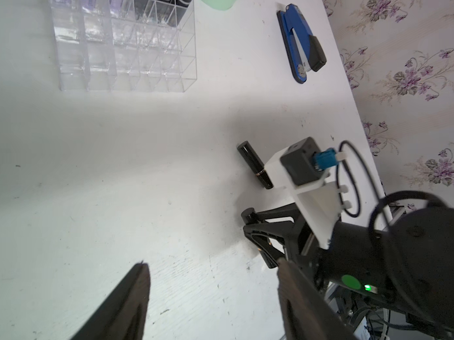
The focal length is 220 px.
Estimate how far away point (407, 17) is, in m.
0.57
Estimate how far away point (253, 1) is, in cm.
44.6
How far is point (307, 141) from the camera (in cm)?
20.4
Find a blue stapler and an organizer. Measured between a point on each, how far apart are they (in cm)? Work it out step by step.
Blue stapler: at (305, 52), depth ≈ 44.6 cm
Organizer: at (98, 47), depth ≈ 25.6 cm
Difference across the image ≈ 32.6 cm
Depth difference = 44.6 - 25.6 = 19.0 cm
Distance = √(difference across the image² + depth difference²) = √(32.6² + 19.0²) = 37.7 cm
